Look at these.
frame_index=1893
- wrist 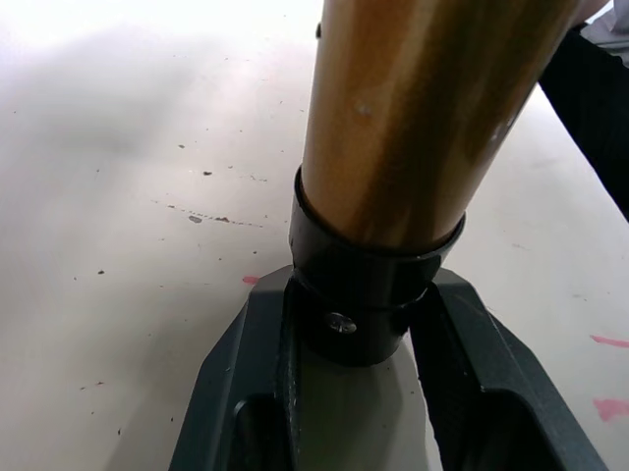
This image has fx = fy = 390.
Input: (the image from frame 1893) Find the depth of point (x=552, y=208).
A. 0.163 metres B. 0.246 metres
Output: A.
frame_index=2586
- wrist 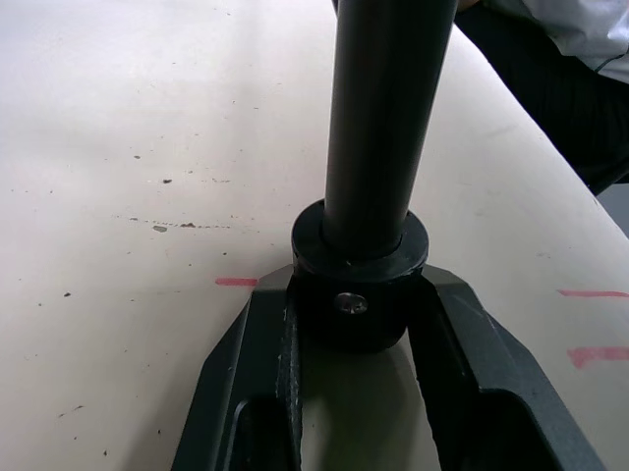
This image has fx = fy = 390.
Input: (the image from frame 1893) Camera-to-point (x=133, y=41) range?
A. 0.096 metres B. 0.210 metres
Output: B.
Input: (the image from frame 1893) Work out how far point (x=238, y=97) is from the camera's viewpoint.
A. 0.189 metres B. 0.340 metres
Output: A.
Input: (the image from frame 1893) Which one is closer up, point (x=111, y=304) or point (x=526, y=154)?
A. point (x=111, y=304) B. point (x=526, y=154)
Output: A.
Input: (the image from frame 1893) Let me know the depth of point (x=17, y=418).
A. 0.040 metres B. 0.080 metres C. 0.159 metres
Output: B.
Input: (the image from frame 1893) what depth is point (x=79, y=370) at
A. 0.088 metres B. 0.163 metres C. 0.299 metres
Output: A.
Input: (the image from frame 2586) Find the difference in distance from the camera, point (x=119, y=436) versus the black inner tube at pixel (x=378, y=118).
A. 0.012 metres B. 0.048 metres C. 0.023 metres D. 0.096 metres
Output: C.
